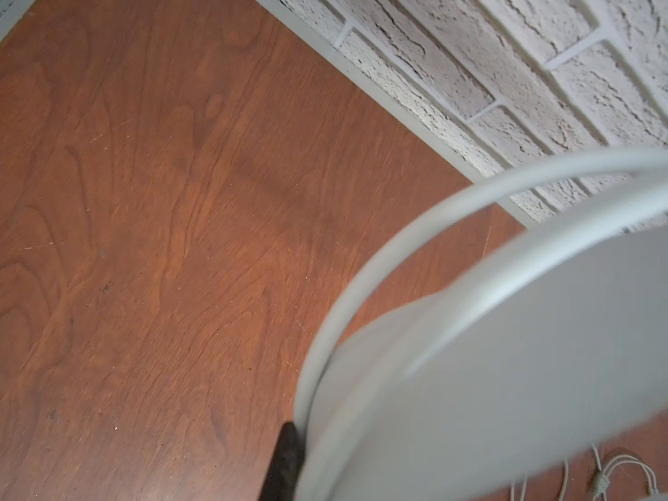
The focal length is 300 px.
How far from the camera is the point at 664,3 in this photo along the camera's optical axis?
0.873 ft

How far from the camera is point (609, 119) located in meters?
0.35

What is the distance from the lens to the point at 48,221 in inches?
8.39

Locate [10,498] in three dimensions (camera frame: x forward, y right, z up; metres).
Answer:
(0.184, -0.227, -0.162)

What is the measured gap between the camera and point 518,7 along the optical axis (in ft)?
0.96

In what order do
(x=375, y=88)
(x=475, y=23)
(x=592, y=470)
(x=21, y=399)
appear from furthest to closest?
(x=592, y=470)
(x=375, y=88)
(x=475, y=23)
(x=21, y=399)

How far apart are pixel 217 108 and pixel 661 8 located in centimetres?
36.9

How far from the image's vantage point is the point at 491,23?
0.31 meters

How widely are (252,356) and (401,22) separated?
352 millimetres

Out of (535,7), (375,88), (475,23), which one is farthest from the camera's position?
(375,88)

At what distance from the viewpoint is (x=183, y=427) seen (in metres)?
0.24

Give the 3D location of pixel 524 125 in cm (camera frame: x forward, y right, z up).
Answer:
(38.9, 22.4, 13.8)

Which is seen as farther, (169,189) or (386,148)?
(386,148)

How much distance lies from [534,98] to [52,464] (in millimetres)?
544

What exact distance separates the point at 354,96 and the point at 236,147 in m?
0.16

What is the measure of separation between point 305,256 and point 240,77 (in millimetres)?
179

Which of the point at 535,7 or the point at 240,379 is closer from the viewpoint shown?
the point at 240,379

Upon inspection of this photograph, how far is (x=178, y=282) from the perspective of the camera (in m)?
0.25

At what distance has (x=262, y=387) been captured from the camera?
27.3 centimetres

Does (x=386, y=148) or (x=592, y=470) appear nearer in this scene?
(x=386, y=148)

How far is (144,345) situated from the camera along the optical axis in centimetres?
23.3

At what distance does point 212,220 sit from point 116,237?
0.08 meters

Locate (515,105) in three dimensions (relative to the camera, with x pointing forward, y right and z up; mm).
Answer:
(371, 203, 154)
